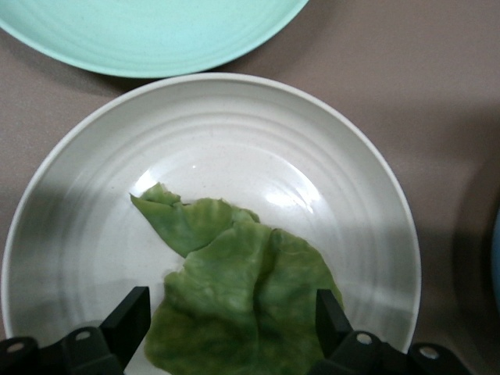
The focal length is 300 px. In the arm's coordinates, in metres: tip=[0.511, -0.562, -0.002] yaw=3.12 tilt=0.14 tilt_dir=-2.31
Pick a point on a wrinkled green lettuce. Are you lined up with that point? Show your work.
Wrinkled green lettuce: pixel (235, 314)
Where the gripper would land: (233, 305)
Gap right in the image ≈ 0.001 m
Gap up in the image ≈ 0.003 m
Image right, in the arm's axes = (cos(yaw), sin(yaw)) = (cos(3.12), sin(3.12)) = (-1.000, 0.022)
Image up, in the arm's axes = (-sin(yaw), cos(yaw)) = (-0.022, -1.000)
Move = gap right · image right + gap up · image up = 0.001 · (-1.000, 0.022) + 0.003 · (-0.022, -1.000) = (-0.001, -0.003) m
Goal = tip + move = (0.511, -0.562) + (-0.001, -0.003) = (0.510, -0.565) m
Distance to move = √((-0.001)² + (-0.003)²) = 0.003 m
Lined up (within 0.02 m)? 0.003 < 0.02, so yes
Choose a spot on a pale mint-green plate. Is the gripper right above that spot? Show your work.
Pale mint-green plate: pixel (126, 38)
Where the gripper would land: (233, 305)
Gap right in the image ≈ -0.053 m
Gap up in the image ≈ 0.142 m
Image right, in the arm's axes = (cos(yaw), sin(yaw)) = (cos(3.12), sin(3.12)) = (-1.000, 0.022)
Image up, in the arm's axes = (-sin(yaw), cos(yaw)) = (-0.022, -1.000)
Move = gap right · image right + gap up · image up = -0.053 · (-1.000, 0.022) + 0.142 · (-0.022, -1.000) = (0.050, -0.143) m
Goal = tip + move = (0.511, -0.562) + (0.050, -0.143) = (0.561, -0.705) m
Distance to move = √(0.050² + (-0.143)²) = 0.151 m
Lined up (within 0.02 m)? 0.151 ≥ 0.02, so no
